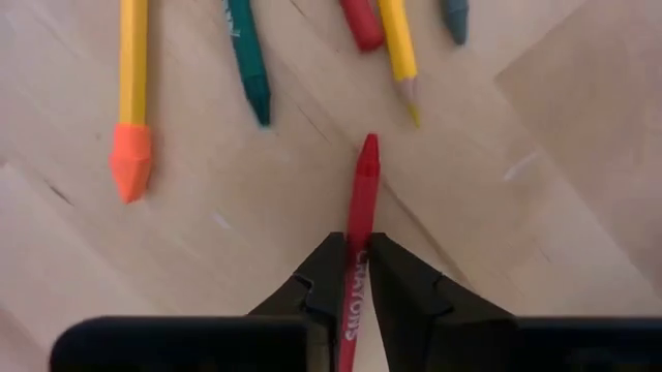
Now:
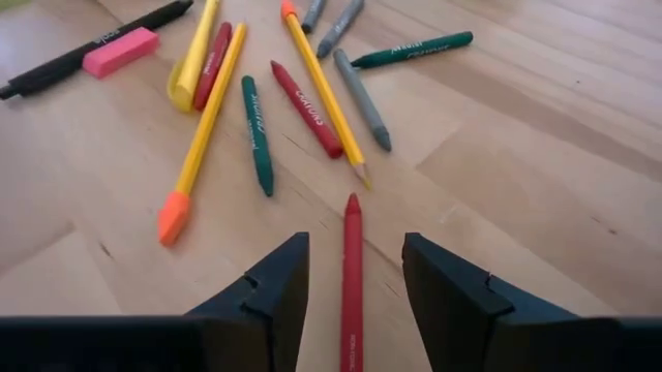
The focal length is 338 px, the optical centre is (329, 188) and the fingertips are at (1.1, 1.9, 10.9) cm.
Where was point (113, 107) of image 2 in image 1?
out of view
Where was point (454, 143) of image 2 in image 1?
[569, 31]
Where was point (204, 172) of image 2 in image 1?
[157, 77]
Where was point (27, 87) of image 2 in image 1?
out of view
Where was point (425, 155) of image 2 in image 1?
[518, 53]
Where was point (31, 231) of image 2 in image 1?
out of view
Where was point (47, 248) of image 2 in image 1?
out of view
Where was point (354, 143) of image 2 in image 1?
[406, 37]
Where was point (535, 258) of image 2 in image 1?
[606, 240]
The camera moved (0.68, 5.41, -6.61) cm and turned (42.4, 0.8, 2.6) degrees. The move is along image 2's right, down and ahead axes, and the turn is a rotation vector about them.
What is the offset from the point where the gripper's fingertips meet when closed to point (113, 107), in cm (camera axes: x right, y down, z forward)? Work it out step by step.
Same point in image 1: out of view, so can't triangulate
Estimated depth ≈ 20.0 cm
Right of the camera = (x - centre x) * depth / focal length = (113 - 329) * 20.0 / 338 = -12.8 cm
Down from the camera = (y - centre y) * depth / focal length = (107 - 188) * 20.0 / 338 = -4.8 cm
Offset = (right, down, depth) - fingertips = (-12.8, -4.8, 20.0) - (1.1, 1.9, 10.9) = (-13.9, -6.7, 9.1) cm
Between the fingers? no
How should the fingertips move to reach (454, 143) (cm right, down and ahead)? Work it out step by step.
Same point in image 1: (569, 31)
Lens distortion: small
With the camera's turn undone = (569, 31) rotated by (-42.4, -0.8, -2.6) degrees = (547, 284)
Parallax in y = 284 - 143 = 141 px
Pixels from centre = 284 - 188 = 96 px
Depth = (focal length * move down - pixels from centre * move ahead) / parallax = (338 * 5.41 - 96 * (-6.61)) / 141 = (1828.58 - (-634.56)) / 141 = 2463.14 / 141 = 17.5 cm
Right of the camera = (x - centre x) * depth / focal length = (454 - 329) * 17.5 / 338 = 6.5 cm
Down from the camera = (y - centre y) * depth / focal length = (143 - 188) * 17.5 / 338 = -2.3 cm
Offset = (right, down, depth) - fingertips = (6.5, -2.3, 17.5) - (1.1, 1.9, 10.9) = (5.4, -4.2, 6.6) cm
Between the fingers? no
